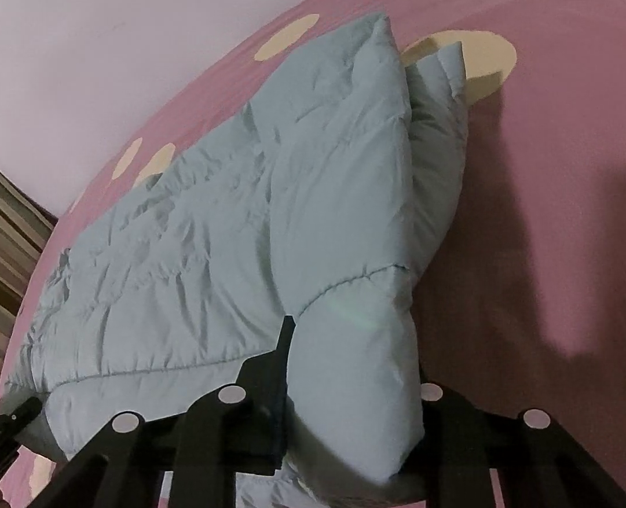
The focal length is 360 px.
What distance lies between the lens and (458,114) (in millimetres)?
144

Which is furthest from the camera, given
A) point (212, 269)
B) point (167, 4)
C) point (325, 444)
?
point (167, 4)

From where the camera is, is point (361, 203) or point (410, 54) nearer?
point (361, 203)

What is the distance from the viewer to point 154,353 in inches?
7.21

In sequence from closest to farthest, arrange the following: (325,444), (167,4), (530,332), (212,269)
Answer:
(325,444) → (530,332) → (212,269) → (167,4)

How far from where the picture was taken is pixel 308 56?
0.21 m

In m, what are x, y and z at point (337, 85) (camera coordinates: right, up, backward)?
(0.013, 0.094, -0.182)

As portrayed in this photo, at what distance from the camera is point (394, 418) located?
68 millimetres

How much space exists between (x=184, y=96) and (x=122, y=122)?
0.28m

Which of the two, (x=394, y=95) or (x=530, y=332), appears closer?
(x=530, y=332)

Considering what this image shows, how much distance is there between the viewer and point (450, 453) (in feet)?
0.19

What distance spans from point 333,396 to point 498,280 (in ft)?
0.26

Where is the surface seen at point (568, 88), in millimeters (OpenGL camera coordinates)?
(134, 86, -136)

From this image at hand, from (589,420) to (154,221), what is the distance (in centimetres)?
29.1

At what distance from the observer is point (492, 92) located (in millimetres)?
165

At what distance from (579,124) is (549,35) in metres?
0.09

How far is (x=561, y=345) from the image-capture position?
9.4 cm

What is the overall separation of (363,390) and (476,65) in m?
0.20

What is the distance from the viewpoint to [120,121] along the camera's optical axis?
726 mm

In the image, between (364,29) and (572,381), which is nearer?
(572,381)

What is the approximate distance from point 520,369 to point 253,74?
0.41 meters

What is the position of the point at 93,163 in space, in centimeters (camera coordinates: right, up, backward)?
(-61.6, 24.3, -83.4)

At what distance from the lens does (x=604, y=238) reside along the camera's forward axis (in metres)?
0.10
